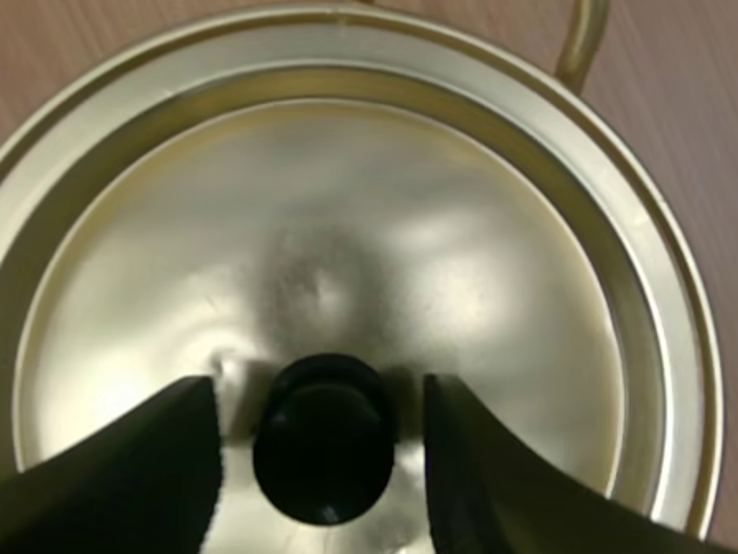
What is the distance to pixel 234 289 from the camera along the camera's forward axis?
140 millimetres

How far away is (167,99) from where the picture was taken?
0.13 m

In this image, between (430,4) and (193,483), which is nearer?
(193,483)

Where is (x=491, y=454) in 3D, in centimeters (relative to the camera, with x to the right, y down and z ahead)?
(1.7, 2.4, 8.8)

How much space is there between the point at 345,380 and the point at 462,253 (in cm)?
3.9

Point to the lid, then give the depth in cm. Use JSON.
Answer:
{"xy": [348, 211], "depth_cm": 13.9}

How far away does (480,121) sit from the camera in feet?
0.45

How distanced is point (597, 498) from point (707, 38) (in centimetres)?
18.6

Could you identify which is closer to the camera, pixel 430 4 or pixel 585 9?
pixel 585 9

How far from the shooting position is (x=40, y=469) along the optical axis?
87 millimetres

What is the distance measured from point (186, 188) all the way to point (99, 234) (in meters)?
0.02

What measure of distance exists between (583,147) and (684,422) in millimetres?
63

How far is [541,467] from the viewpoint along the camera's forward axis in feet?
0.28

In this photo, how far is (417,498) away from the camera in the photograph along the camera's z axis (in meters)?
0.14

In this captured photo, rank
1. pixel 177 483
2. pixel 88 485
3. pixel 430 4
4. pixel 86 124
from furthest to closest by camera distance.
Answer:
1. pixel 430 4
2. pixel 86 124
3. pixel 177 483
4. pixel 88 485

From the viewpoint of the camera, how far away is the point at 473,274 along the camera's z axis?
0.14 metres

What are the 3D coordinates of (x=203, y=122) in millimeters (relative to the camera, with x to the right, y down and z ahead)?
(-36, -34, 140)

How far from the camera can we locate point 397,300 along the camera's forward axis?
0.14 metres
